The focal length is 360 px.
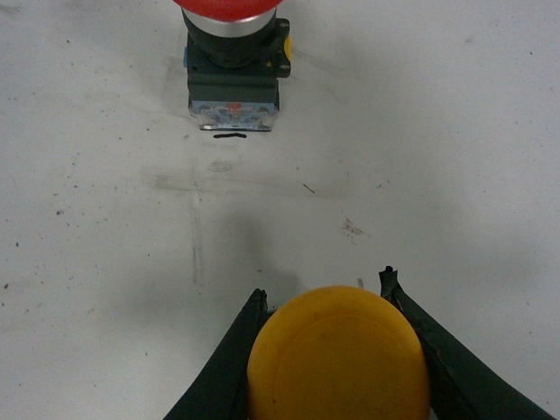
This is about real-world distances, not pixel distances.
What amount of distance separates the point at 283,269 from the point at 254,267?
0.040 feet

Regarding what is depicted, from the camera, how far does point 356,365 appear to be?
0.229 feet

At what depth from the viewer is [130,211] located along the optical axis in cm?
15.3

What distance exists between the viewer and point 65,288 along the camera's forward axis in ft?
0.47

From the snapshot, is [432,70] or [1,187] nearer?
[1,187]

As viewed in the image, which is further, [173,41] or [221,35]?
[173,41]

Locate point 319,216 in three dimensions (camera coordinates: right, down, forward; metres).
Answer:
(0.017, 0.003, 0.158)

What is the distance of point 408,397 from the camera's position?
0.07 m

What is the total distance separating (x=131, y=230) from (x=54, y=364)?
2.28 inches

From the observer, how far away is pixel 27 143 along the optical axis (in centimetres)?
15.7

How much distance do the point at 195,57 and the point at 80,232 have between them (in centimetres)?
8.6

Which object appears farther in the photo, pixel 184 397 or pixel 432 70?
pixel 432 70

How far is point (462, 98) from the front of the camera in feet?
0.59

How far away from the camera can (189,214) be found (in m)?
0.15

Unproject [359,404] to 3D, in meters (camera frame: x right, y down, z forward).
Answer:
(0.015, 0.037, 0.068)

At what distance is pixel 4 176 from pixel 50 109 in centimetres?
3.5

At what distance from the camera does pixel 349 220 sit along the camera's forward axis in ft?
0.52

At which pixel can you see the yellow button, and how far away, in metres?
(334,357), 0.070 metres
